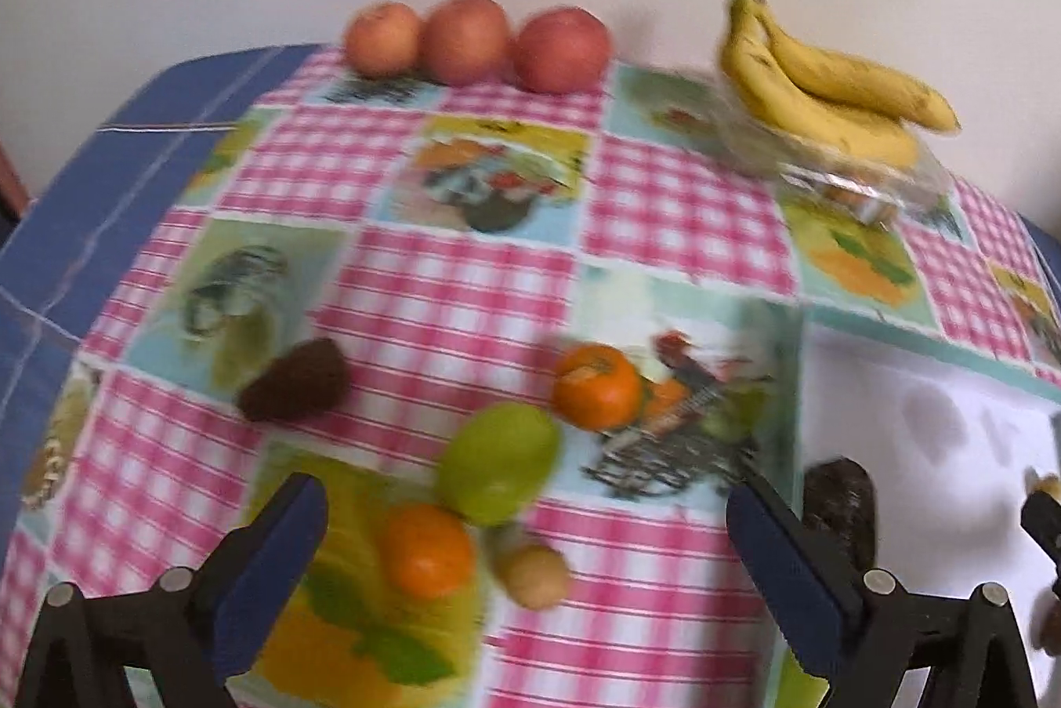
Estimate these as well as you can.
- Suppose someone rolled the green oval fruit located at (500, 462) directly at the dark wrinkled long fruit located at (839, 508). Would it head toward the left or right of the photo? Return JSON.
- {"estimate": "right"}
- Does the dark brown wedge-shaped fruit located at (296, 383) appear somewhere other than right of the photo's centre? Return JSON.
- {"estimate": "yes"}
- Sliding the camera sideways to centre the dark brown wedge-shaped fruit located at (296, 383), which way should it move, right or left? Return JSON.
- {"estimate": "left"}
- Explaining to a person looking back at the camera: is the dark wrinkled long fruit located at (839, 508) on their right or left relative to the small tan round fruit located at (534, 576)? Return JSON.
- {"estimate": "left"}
